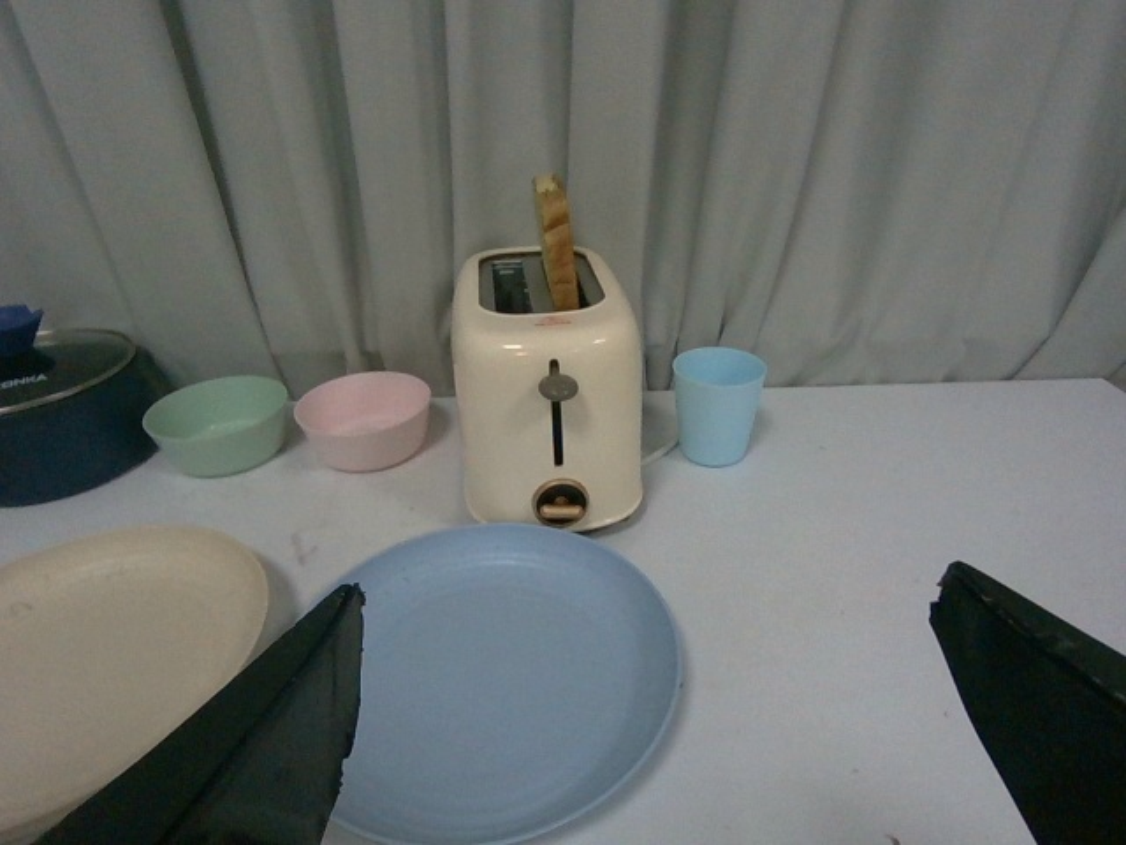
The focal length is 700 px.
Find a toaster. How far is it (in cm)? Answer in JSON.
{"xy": [546, 377], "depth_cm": 43.6}
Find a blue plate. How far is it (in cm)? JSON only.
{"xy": [521, 678], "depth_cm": 40.3}
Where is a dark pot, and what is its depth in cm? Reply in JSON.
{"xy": [76, 391], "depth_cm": 55.1}
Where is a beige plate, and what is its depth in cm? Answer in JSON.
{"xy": [127, 625], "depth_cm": 44.3}
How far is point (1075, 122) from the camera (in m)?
0.573
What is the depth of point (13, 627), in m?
0.443
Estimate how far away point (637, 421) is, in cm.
49.6
